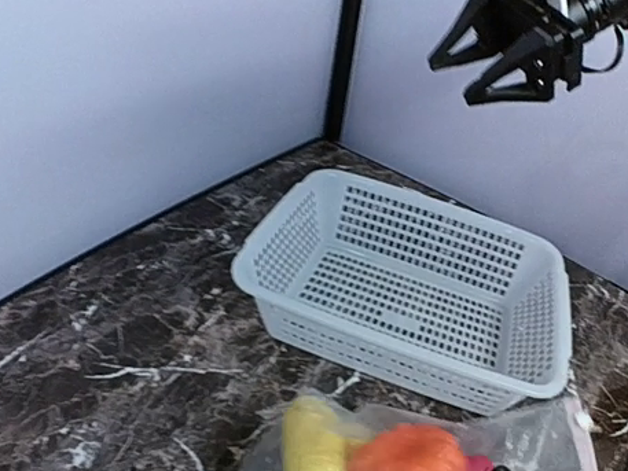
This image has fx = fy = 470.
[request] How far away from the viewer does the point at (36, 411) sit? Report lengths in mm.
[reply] It's roughly 400 mm from the lens.
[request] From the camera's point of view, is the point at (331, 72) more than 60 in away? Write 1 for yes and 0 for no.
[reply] 0
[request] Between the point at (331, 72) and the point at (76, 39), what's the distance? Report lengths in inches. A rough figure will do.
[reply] 22 in
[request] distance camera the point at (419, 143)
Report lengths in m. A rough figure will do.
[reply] Depth: 0.91 m.
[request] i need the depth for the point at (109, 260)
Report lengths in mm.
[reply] Maybe 593 mm.
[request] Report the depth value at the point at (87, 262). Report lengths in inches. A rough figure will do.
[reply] Roughly 23 in from the viewpoint.
